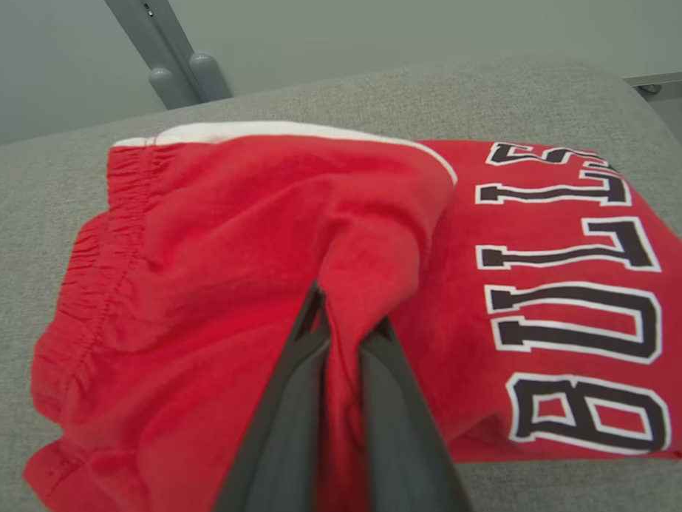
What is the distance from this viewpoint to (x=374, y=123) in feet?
0.785

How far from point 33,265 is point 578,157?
298 mm

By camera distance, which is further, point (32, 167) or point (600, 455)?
point (32, 167)

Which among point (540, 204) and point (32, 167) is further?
point (32, 167)

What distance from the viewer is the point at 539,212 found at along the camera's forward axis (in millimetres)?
150

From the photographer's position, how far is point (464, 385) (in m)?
0.122

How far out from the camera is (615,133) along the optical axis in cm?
22.0

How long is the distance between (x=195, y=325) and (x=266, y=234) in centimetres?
4.3

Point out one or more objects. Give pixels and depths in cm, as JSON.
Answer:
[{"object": "metal post", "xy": [167, 58], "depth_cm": 47.7}, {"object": "garment", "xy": [240, 271], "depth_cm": 13.3}]

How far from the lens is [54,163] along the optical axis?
0.249 m

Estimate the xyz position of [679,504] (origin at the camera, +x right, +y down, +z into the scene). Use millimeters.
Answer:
(127, 93, 131)

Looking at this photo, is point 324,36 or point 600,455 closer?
point 600,455

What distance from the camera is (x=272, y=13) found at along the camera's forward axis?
0.445 meters

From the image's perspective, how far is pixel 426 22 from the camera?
47.1 cm

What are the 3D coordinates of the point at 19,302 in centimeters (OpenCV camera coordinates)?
(-18.0, 2.6, 19.4)

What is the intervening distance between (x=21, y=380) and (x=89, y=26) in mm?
454

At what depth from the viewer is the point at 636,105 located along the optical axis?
23.7 cm

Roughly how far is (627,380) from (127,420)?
0.562 feet
